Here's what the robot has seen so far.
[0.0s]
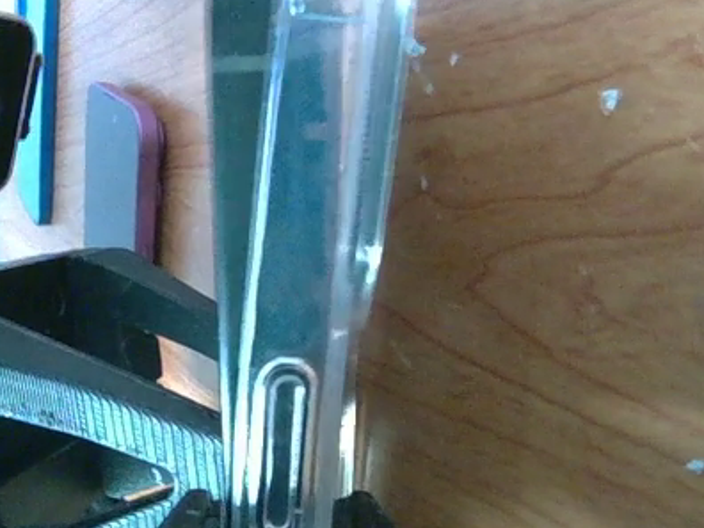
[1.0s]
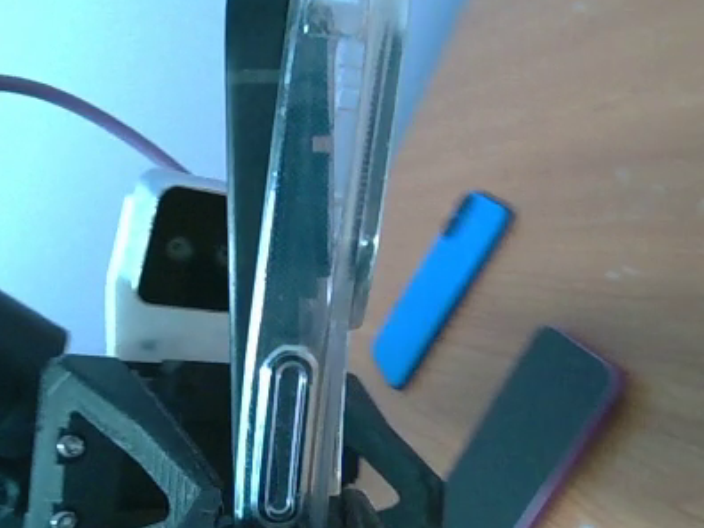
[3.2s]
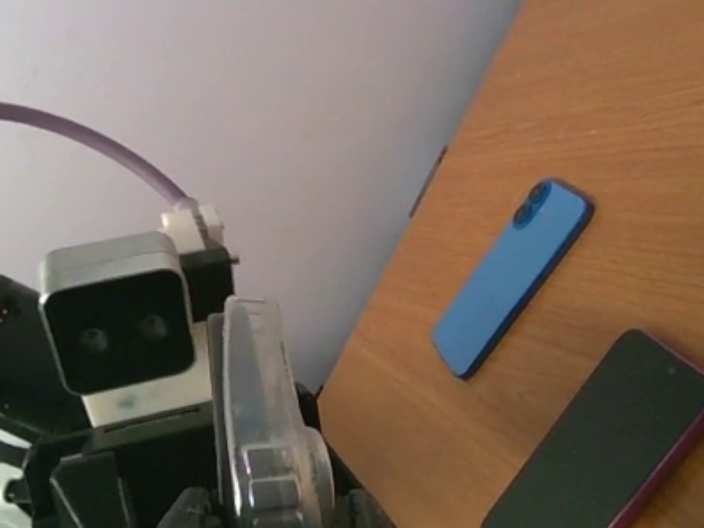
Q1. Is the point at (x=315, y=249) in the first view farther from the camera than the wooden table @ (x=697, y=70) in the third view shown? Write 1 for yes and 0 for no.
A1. 0

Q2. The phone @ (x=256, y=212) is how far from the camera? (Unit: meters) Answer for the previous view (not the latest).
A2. 0.081 meters

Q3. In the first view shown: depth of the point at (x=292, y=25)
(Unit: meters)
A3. 0.072 meters

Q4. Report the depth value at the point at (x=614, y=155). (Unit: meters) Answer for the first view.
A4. 0.100 meters

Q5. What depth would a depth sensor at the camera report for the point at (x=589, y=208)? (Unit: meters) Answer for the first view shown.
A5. 0.103 meters

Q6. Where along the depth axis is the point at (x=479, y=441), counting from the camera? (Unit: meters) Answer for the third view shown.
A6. 0.452 meters

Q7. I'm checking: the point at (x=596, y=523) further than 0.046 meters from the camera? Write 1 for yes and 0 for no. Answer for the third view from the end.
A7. 1

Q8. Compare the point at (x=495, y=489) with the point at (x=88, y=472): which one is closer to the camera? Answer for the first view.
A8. the point at (x=495, y=489)

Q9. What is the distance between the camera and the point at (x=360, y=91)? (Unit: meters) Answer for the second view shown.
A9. 0.082 meters

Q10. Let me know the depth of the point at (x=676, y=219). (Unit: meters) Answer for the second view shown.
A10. 0.349 meters

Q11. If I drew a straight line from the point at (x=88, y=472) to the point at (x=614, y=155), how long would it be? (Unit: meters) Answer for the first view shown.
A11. 0.139 meters

